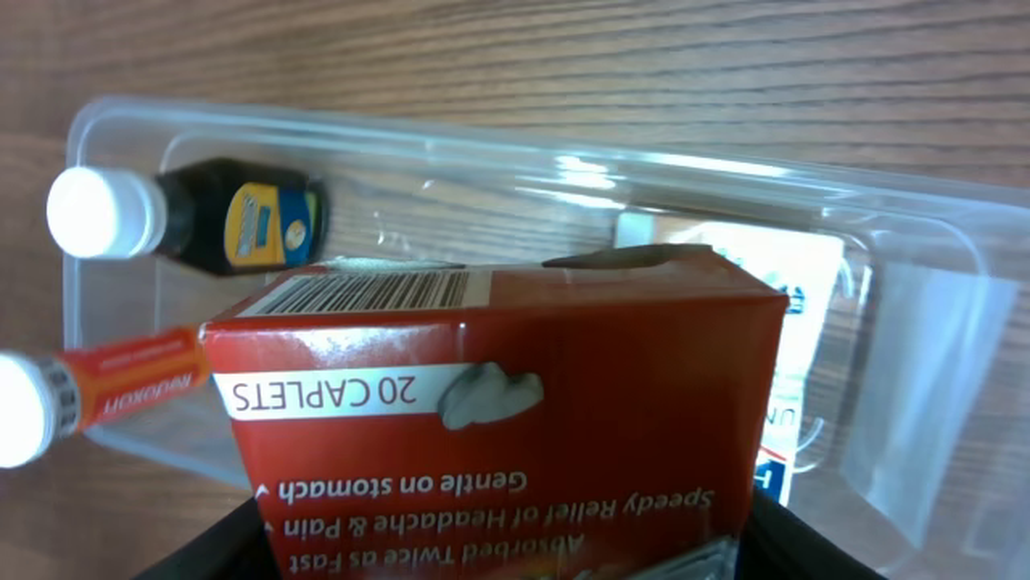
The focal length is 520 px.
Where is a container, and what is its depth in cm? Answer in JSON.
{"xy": [453, 194], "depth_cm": 26.2}
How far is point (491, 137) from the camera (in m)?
0.25
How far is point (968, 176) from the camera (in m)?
0.21
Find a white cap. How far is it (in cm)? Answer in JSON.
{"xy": [105, 203], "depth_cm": 16.8}
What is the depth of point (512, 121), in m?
0.25
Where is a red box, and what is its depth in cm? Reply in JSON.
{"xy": [499, 418], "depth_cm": 5.9}
